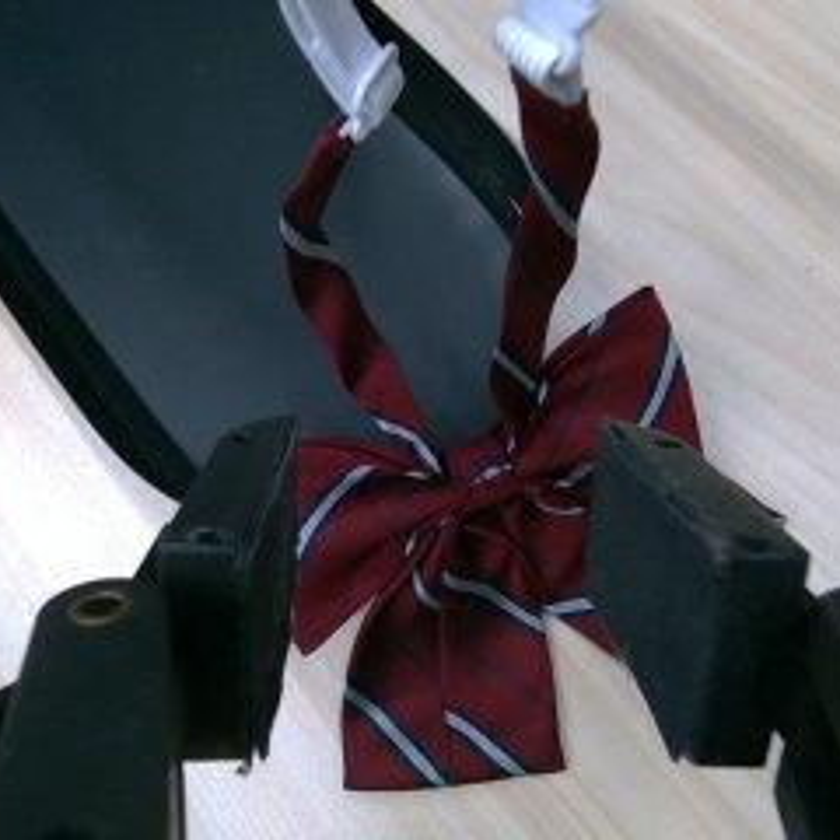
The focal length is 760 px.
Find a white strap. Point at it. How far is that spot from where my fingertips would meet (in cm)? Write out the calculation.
Where the fingertips would meet: pixel (430, 464), depth ≈ 11.2 cm
White strap: pixel (358, 68), depth ≈ 12.4 cm
Ahead = object depth - fingertip depth = 12.4 - 11.2 = 1.2 cm
Right of the fingertips ≈ -1.1 cm
Down from the fingertips ≈ -6.4 cm
Total distance = sqrt(ahead^2 + right^2 + down^2) = sqrt(1.2^2 + (-1.1)^2 + (-6.4)^2) = 6.6 cm
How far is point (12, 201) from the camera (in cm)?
28.7
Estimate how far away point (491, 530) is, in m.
0.206
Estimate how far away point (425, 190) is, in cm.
26.2
